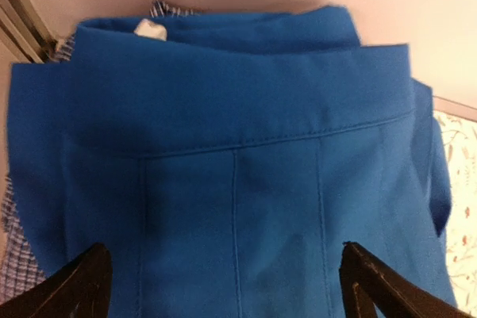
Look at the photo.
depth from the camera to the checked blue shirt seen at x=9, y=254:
12.4 centimeters
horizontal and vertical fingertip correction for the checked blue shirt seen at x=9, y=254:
left 14.2 centimeters, then down 4.4 centimeters
